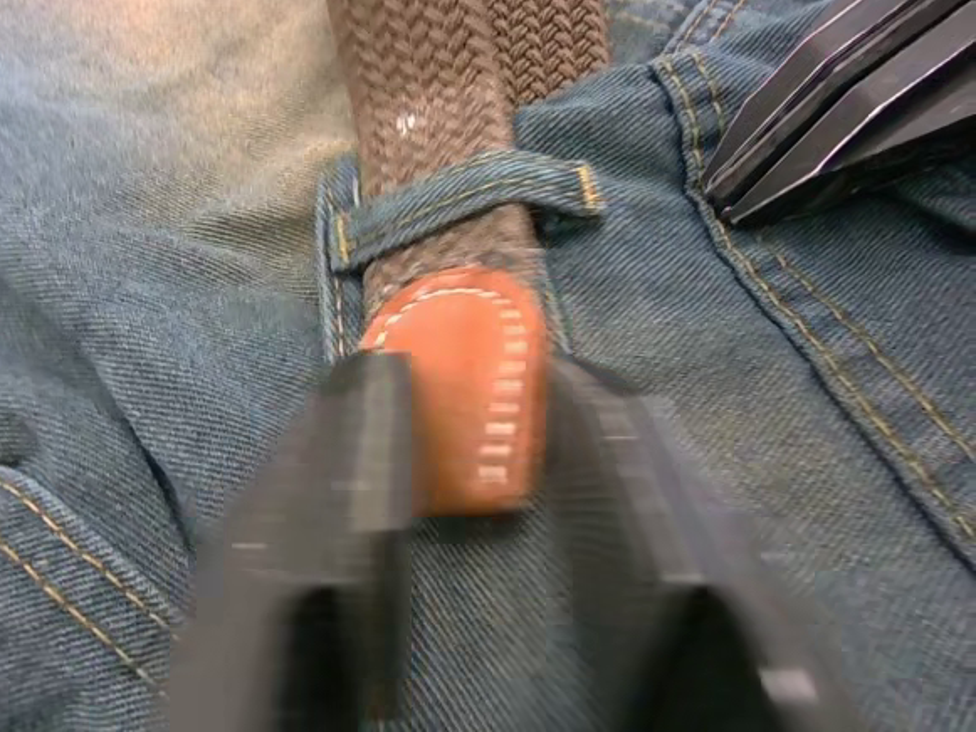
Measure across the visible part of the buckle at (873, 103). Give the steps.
True span ~ 3.0 cm
Edge pixels: (814, 29), (924, 166)
Apparent span = sqrt((924 - 814)**2 + (166 - 29)**2) = 176 px
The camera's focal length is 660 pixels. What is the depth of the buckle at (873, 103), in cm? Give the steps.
Distance from the camera = focal length * true span / apparent span = 660 * 3.0 / 176 = 11.2 cm
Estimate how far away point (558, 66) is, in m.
0.14
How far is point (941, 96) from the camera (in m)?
0.10
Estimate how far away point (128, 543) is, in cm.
10.2
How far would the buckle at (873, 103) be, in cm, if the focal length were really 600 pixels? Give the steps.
Distance from the camera = focal length * true span / apparent span = 600 * 3.0 / 176 = 10.2 cm
